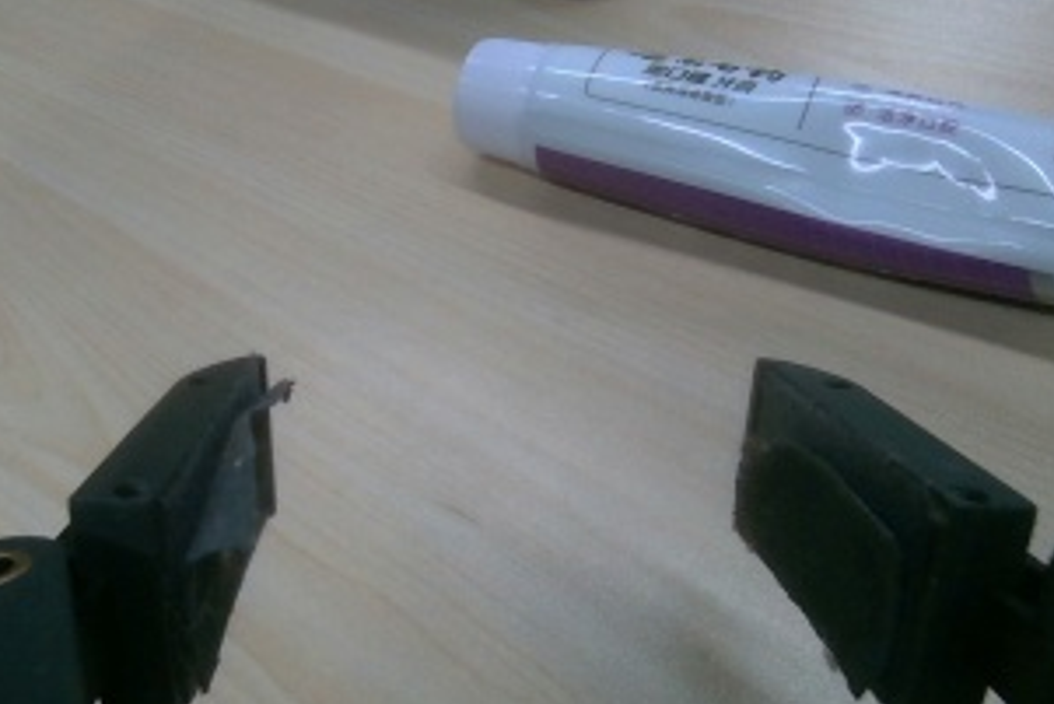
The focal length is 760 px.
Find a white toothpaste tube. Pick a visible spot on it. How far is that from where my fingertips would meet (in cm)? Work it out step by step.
Where the fingertips would meet: pixel (496, 397), depth: about 11.2 cm
White toothpaste tube: pixel (877, 180), depth: about 14.5 cm
Ahead = object depth - fingertip depth = 14.5 - 11.2 = 3.3 cm
Right of the fingertips: about 7.6 cm
Down from the fingertips: about -4.0 cm
Distance = sqrt(ahead^2 + right^2 + down^2) = sqrt(3.3^2 + 7.6^2 + (-4.0)^2) = 9.2 cm
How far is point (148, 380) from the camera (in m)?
0.18
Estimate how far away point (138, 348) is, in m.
0.18
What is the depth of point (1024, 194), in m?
0.14
